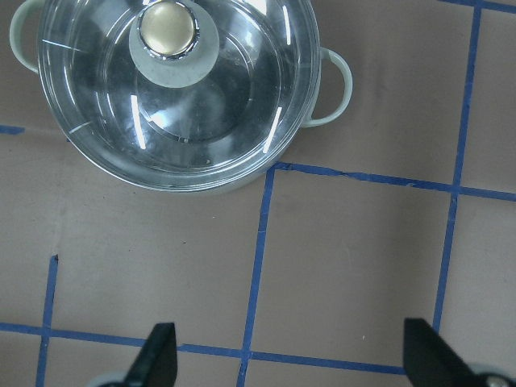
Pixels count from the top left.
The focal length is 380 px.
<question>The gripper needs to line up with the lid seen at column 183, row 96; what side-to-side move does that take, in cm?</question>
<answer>left by 9.7 centimeters</answer>
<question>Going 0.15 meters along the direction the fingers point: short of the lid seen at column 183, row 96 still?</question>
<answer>yes</answer>
